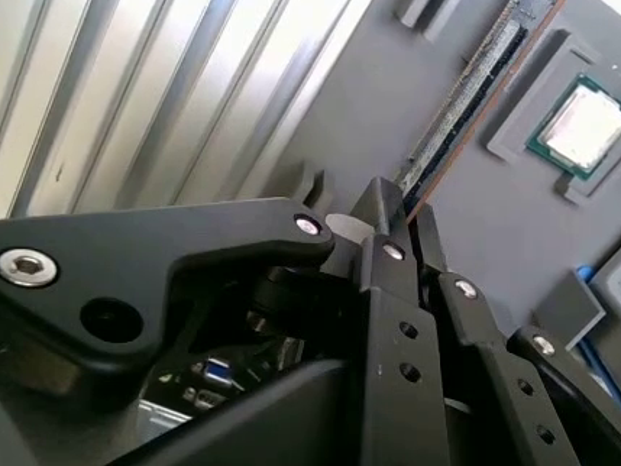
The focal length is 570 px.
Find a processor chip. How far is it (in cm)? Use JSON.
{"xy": [584, 125], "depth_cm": 25.0}
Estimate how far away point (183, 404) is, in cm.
27.4
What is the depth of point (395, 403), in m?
0.07
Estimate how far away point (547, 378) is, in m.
0.11
